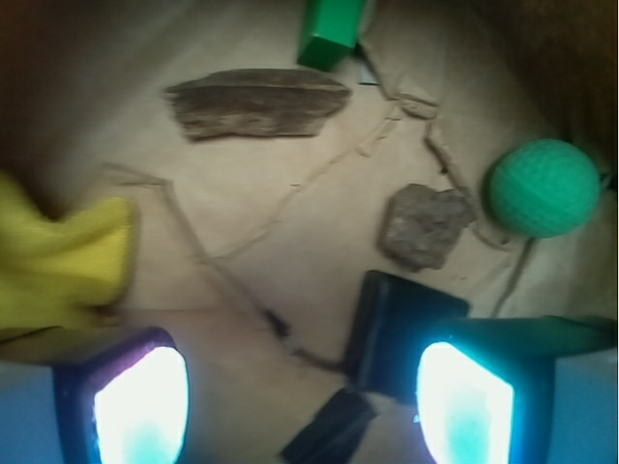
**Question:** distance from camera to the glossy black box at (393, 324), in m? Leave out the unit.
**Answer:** 0.125

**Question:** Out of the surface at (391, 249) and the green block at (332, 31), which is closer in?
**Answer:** green block at (332, 31)

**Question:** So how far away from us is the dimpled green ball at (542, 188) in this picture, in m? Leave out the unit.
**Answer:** 0.111

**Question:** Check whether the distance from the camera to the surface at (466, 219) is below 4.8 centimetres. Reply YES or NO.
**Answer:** NO.

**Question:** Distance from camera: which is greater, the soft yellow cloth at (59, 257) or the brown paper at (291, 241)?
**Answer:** brown paper

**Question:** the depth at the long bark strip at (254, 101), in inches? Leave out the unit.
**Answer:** 4.5

